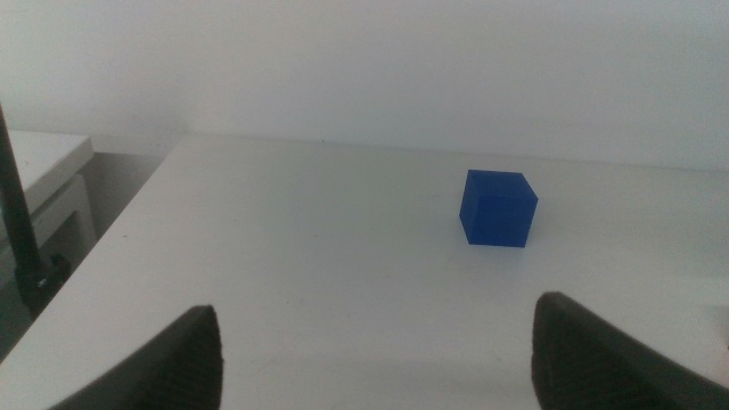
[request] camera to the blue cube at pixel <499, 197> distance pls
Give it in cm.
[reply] 43.7 cm.
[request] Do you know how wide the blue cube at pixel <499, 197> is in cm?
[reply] 6.6 cm.
